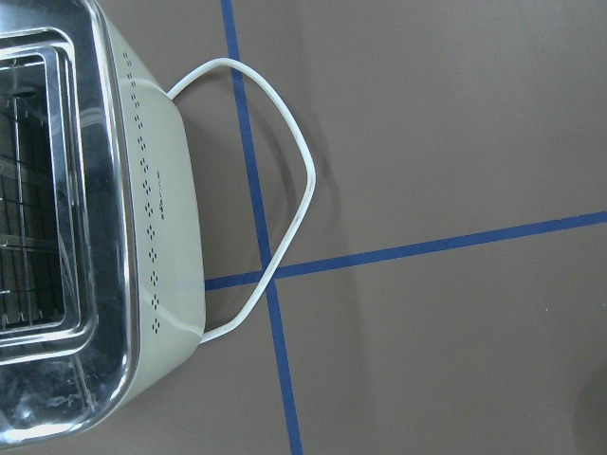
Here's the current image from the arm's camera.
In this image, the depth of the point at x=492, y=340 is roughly 39.3 centimetres.
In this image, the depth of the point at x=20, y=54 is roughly 23.5 centimetres.
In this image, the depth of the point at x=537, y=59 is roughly 41.8 centimetres.
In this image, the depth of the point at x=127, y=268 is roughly 22.3 centimetres.
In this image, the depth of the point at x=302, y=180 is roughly 41.0 centimetres.
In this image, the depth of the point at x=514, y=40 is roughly 42.0 centimetres.
